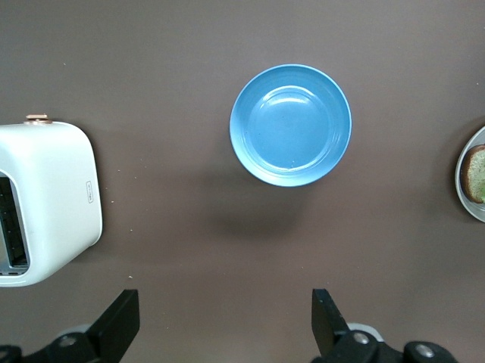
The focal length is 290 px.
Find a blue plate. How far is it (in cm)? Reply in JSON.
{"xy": [290, 128], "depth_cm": 50.0}
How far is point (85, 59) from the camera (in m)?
0.49
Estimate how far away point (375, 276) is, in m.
0.57
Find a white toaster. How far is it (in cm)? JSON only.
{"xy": [51, 221], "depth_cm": 40.6}
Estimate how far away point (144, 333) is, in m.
0.62
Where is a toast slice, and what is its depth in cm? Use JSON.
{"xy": [472, 174], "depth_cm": 49.0}
